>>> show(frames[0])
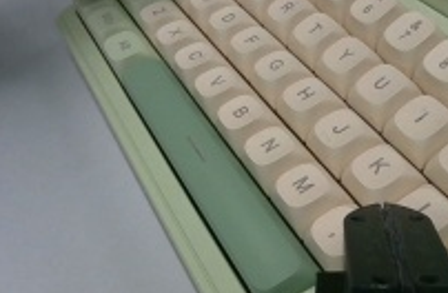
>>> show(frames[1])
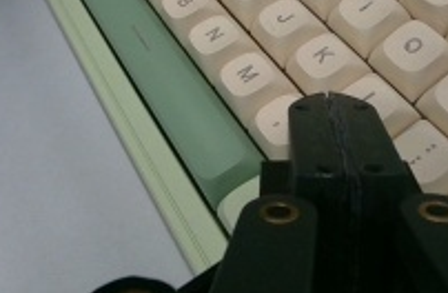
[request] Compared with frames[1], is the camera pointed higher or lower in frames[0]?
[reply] higher
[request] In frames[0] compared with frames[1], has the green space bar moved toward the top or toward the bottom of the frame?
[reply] toward the bottom
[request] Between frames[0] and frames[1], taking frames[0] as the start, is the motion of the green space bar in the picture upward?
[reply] yes
